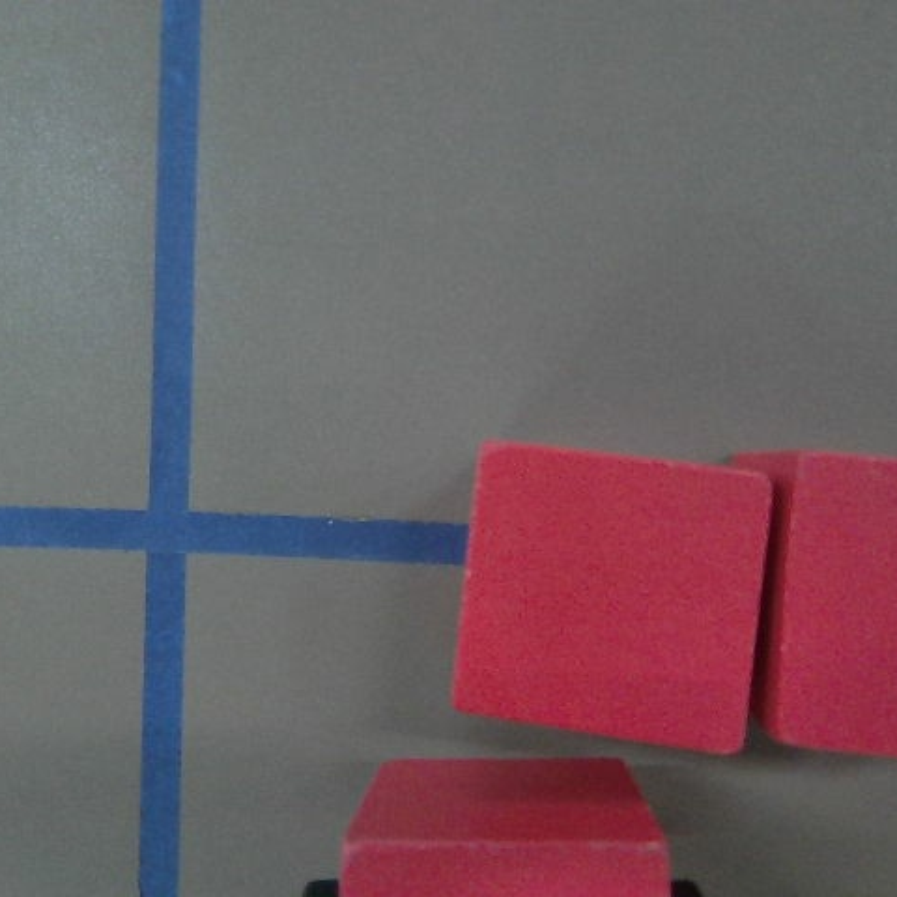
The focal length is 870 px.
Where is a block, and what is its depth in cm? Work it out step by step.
Pixel: (615, 570)
Opposite edges: (466, 581), (757, 613)
Apparent size = √((757 − 466)² + (613 − 581)²) = 293 px
True size ≈ 5.0 cm
Distance from the camera = focal length × true size ÷ apparent size = 870 × 5.0 ÷ 293 = 14.8 cm
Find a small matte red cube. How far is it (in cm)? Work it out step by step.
Pixel: (441, 826)
Opposite edges: (350, 827), (658, 827)
Apparent size = 658 − 350 = 308 px
True size ≈ 5.1 cm
Distance from the camera = focal length × true size ÷ apparent size = 870 × 5.1 ÷ 308 = 14.4 cm
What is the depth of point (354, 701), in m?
0.206
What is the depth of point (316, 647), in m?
0.207
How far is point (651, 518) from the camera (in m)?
0.150
